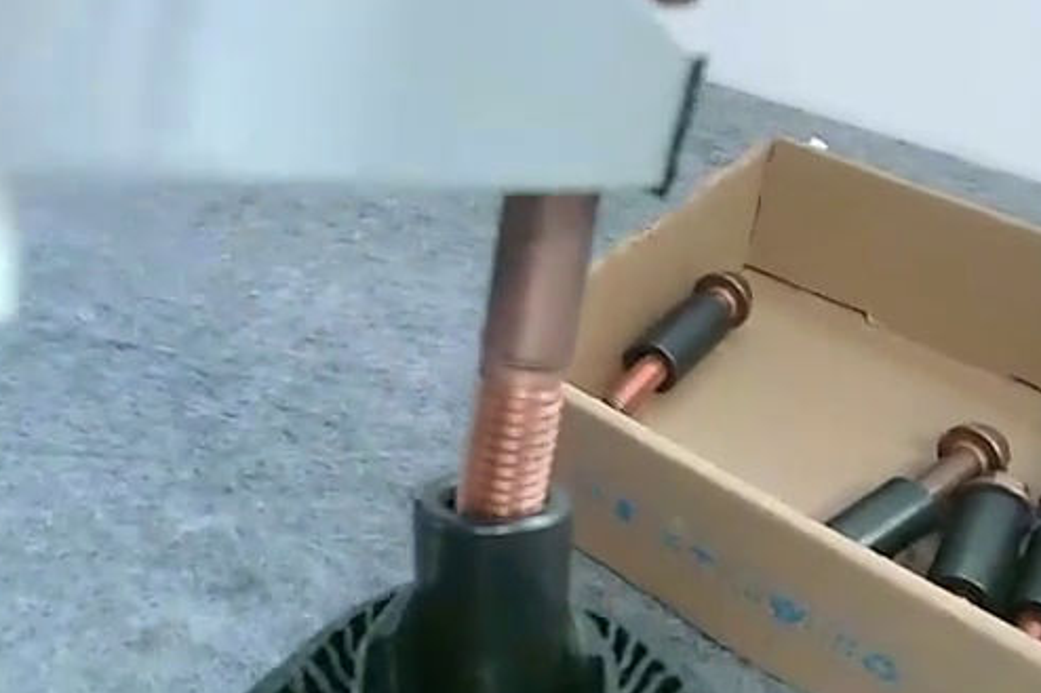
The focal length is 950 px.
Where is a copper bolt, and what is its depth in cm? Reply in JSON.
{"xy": [972, 451], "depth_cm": 26.6}
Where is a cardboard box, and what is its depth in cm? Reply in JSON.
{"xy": [915, 314], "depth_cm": 31.9}
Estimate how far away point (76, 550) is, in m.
0.247
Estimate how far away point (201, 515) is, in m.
0.258
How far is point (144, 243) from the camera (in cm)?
35.0
